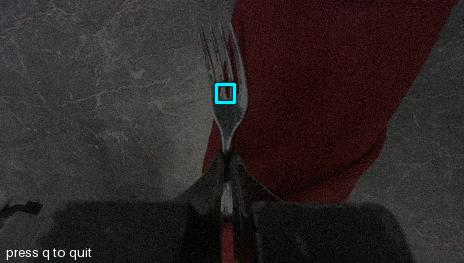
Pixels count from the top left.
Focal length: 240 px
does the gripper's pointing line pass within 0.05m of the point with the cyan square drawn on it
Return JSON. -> {"answer": true}
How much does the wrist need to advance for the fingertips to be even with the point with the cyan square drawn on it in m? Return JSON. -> {"answer_m": 0.024}
